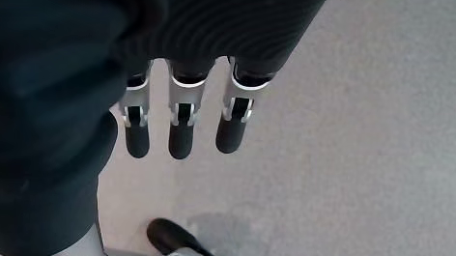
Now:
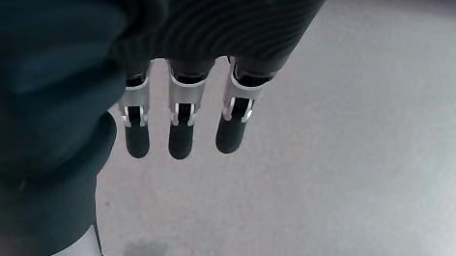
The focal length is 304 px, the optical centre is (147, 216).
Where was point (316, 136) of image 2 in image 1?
[414, 49]
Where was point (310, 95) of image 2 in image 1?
[411, 0]
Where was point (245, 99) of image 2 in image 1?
on the gripper
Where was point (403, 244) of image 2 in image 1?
out of view
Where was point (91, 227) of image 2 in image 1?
on the gripper
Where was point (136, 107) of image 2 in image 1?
on the gripper
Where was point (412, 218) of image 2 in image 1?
out of view
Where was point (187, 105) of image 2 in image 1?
on the gripper
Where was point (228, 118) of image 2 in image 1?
on the gripper
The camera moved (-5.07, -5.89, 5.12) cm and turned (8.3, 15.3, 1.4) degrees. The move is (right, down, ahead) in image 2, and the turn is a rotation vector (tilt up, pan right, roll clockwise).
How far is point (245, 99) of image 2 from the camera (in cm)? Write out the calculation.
In image 1: it moves with the camera, so can't triangulate
Depth ≈ 18.3 cm
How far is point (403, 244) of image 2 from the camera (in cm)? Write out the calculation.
In image 1: out of view, so can't triangulate
Depth ≈ 65.1 cm
